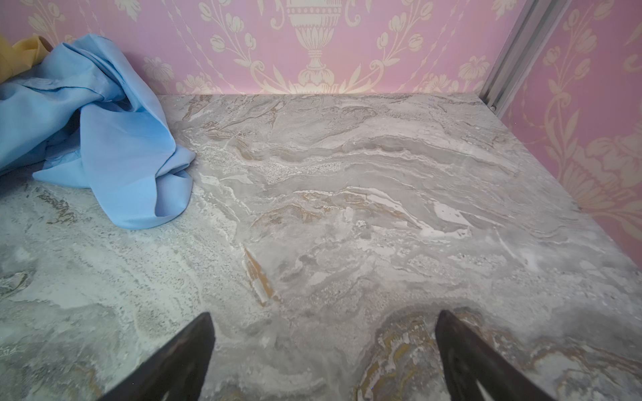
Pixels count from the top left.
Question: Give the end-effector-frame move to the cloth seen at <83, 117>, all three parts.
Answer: left 0.268 m, up 0.046 m, forward 0.207 m

